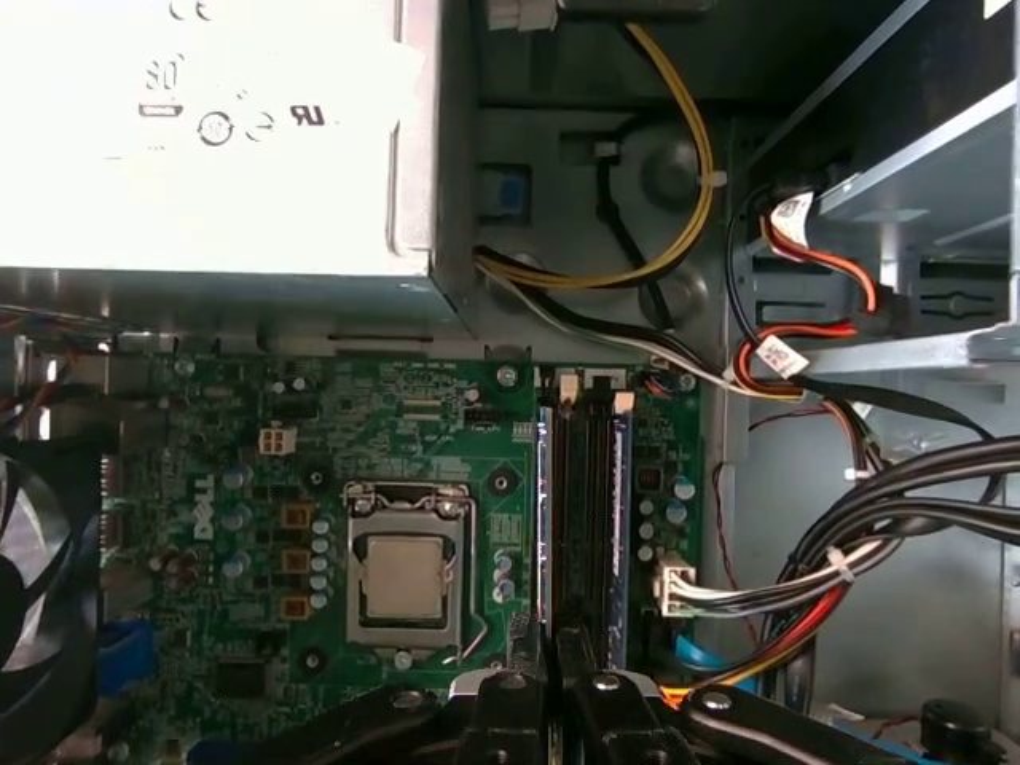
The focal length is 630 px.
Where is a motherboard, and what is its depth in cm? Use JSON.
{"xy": [324, 513], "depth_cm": 25.4}
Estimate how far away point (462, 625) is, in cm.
25.2
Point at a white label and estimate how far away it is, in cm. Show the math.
Position in the image: (773, 351)
Edges: (762, 344), (799, 372)
Apparent size = sqrt((799 - 762)**2 + (372 - 344)**2) = 46 px
True size ~ 1.3 cm
Distance from the camera = focal length * true size / apparent size = 630 * 1.3 / 46 = 17.8 cm
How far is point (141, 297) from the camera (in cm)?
15.7
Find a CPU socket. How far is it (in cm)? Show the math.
Position in the image: (408, 529)
Edges: (408, 483), (408, 649)
Apparent size = 649 - 483 = 166 px
True size ~ 6.6 cm
Distance from the camera = focal length * true size / apparent size = 630 * 6.6 / 166 = 25.0 cm
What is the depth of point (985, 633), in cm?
27.6
